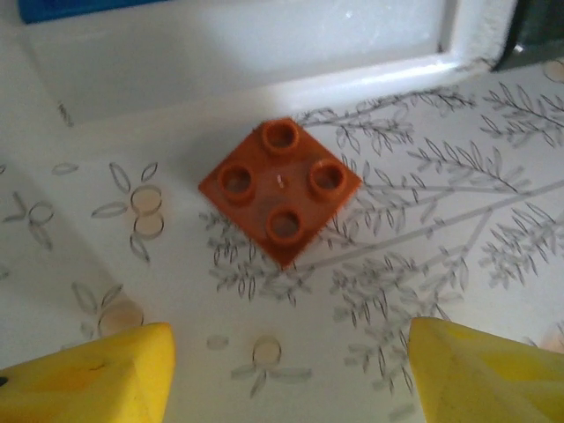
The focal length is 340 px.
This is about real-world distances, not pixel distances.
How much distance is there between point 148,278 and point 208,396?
38 millimetres

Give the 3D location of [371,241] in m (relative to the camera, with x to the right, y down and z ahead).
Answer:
(0.027, 0.009, 0.108)

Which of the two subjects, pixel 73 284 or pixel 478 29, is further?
pixel 73 284

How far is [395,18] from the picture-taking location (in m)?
0.072

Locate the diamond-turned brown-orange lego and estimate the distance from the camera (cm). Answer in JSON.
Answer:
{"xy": [280, 189], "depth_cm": 8.7}

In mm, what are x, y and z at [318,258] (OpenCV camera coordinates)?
(10, 14, 106)

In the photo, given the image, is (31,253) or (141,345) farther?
(31,253)

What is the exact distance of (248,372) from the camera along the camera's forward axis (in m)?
0.098

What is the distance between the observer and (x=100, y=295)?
0.328ft

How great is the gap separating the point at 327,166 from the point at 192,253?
0.048m

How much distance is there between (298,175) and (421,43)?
0.041m

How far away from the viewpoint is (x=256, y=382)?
3.85 inches

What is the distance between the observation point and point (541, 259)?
4.32 inches

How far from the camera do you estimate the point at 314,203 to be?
87 millimetres

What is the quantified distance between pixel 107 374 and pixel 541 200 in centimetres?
13.4

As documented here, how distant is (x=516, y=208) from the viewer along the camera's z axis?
113mm

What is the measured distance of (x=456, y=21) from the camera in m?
0.075
